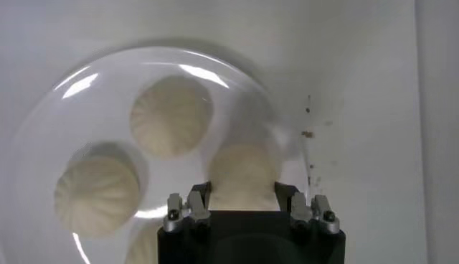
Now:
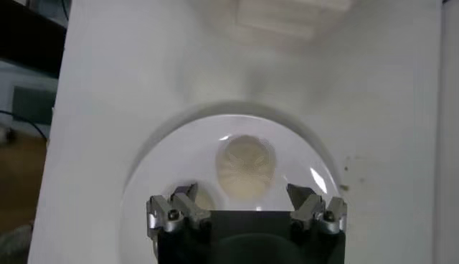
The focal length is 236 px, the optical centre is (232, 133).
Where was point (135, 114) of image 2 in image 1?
[26, 66]
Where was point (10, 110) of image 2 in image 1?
out of view
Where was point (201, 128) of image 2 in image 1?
[106, 73]
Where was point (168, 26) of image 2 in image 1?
out of view
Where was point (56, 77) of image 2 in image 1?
out of view
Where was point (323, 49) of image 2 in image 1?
out of view
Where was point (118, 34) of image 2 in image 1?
out of view
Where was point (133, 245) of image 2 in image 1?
[32, 230]
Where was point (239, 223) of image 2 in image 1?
on the gripper
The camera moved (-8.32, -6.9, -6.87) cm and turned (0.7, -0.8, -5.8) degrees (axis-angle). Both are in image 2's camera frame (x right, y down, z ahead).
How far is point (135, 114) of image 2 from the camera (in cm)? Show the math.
In image 1: (26, 66)
Lens distortion: small
Without the rotation = (26, 66) rotated by (-0.7, 0.8, 5.8) degrees = (40, 50)
Disparity in x = 40 - 135 = -95 px
Pixels from centre = 40 - 232 = -192 px
Depth = (focal length * move right - pixels from centre * move ahead) / disparity = (236 * (-8.32) - (-192) * (-6.87)) / (-95) = (-1963.52 - 1319.04) / (-95) = -3282.56 / (-95) = 34.6 cm
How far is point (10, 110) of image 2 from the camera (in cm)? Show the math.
In image 1: out of view, so can't triangulate
Depth by eye ~ 80.7 cm
